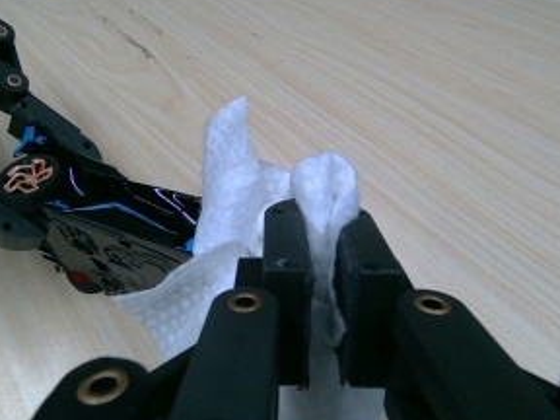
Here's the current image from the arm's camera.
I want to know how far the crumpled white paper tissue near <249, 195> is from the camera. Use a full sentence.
The crumpled white paper tissue near <249, 195> appears at a camera distance of 11.5 centimeters.

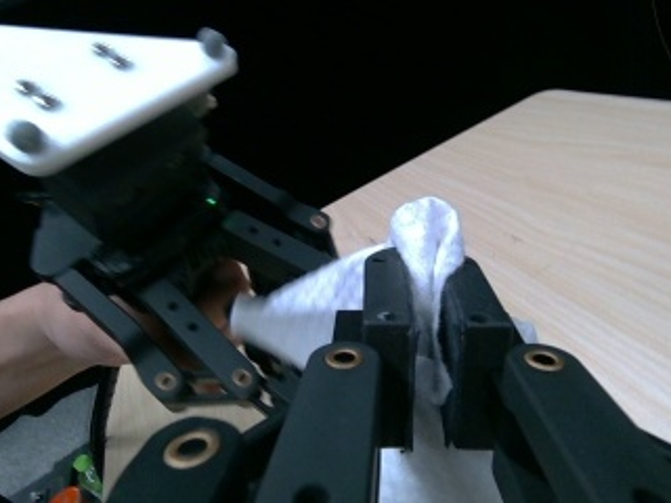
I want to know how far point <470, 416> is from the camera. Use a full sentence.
Point <470, 416> appears at a camera distance of 7.5 centimeters.

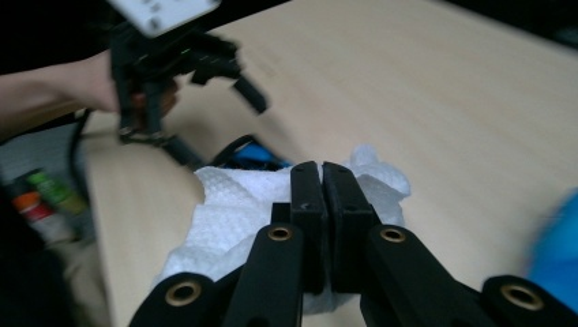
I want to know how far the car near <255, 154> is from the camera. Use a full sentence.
The car near <255, 154> appears at a camera distance of 29.7 centimeters.

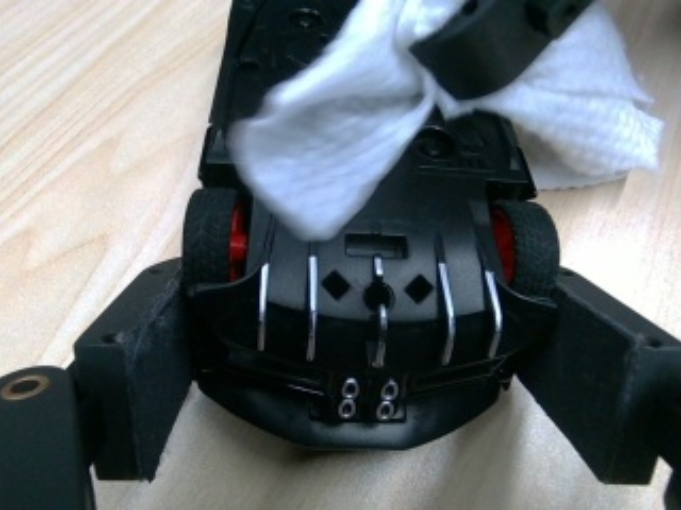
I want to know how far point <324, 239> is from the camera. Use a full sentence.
Point <324, 239> appears at a camera distance of 7.5 centimeters.

